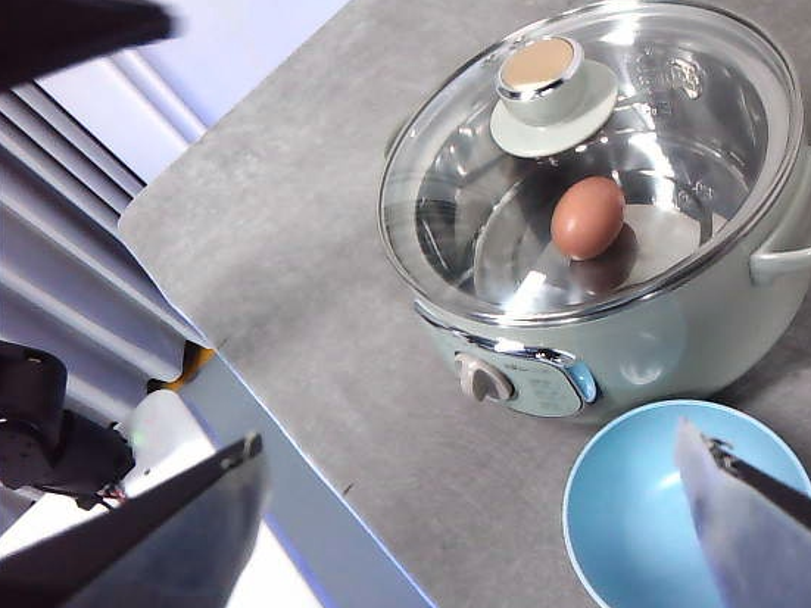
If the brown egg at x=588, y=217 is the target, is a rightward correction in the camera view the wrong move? No.
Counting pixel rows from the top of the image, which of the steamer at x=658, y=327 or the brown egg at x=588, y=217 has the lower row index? The brown egg.
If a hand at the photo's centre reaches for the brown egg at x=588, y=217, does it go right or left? Right.
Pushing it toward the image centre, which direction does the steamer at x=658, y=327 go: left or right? Left.
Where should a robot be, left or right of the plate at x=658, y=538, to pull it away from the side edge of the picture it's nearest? Left.
